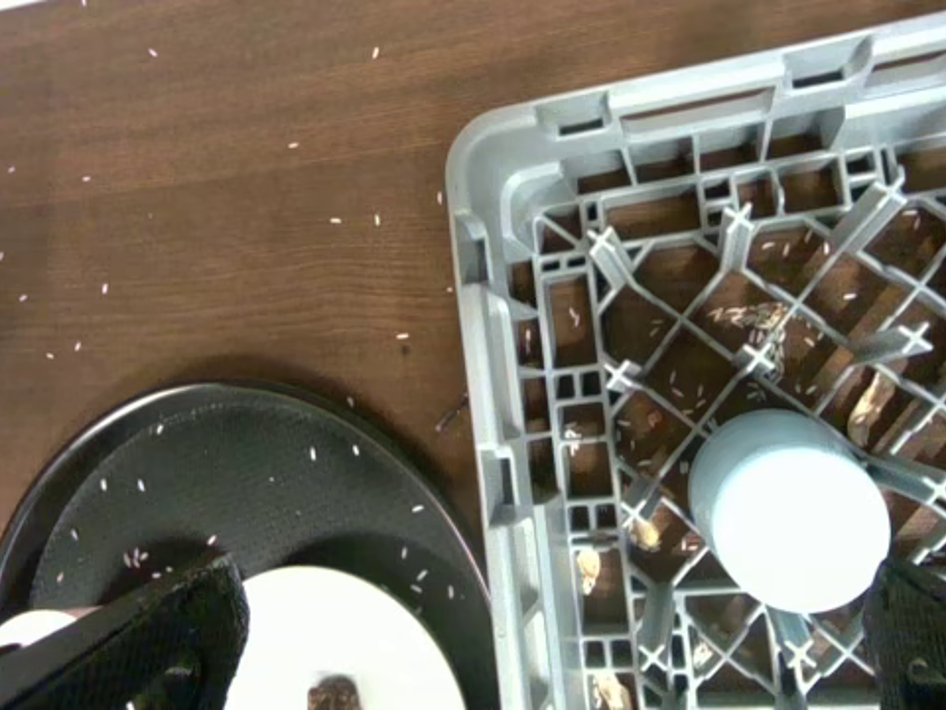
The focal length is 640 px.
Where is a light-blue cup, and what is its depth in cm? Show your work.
Pixel: (791, 515)
Opposite edges: (724, 565), (853, 458)
Size in the image = √((853 − 724)² + (565 − 458)²) = 168 px
Actual size ≈ 5.6 cm
Depth = focal length × actual size ÷ size in the image = 640 × 5.6 ÷ 168 = 21.3 cm
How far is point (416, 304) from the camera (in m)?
0.37
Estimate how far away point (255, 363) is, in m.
0.39
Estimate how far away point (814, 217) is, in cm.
30.6
